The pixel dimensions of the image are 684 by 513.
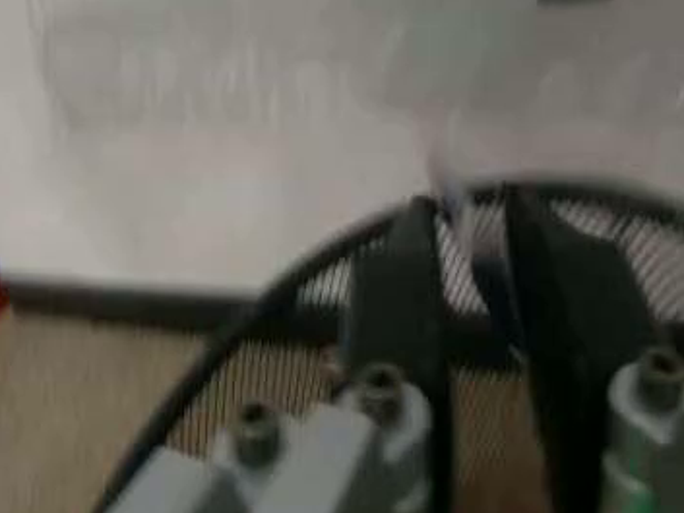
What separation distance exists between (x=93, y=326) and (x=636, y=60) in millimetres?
688

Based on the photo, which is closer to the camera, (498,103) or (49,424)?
(498,103)

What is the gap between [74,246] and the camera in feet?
2.482

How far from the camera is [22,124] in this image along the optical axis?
2.198 feet

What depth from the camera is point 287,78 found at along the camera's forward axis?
0.480 m

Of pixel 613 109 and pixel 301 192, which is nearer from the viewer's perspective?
pixel 613 109

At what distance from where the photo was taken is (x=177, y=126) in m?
0.565

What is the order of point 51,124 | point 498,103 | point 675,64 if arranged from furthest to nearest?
point 51,124
point 498,103
point 675,64

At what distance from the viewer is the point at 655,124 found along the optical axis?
36.7cm

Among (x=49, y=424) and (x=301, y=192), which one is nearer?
(x=301, y=192)

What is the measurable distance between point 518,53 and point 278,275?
0.309 m

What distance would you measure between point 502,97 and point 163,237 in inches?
15.38

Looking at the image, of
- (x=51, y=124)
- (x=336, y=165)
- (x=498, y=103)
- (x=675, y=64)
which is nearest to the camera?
(x=675, y=64)

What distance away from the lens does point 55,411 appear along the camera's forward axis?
738mm

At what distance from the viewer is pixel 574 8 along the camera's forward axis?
339mm

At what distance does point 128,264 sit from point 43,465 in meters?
0.176

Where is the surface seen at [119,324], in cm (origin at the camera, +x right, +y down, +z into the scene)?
(-26.4, 6.0, 78.9)

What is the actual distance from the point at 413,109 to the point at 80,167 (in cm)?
38.6

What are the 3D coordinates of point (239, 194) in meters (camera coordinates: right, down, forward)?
(-0.090, -0.042, 0.575)

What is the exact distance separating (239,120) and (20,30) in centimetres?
22.5

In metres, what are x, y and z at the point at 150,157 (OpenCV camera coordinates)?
(-0.176, -0.070, 0.605)

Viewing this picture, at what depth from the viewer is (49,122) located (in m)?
0.647

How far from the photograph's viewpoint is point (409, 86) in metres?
0.424
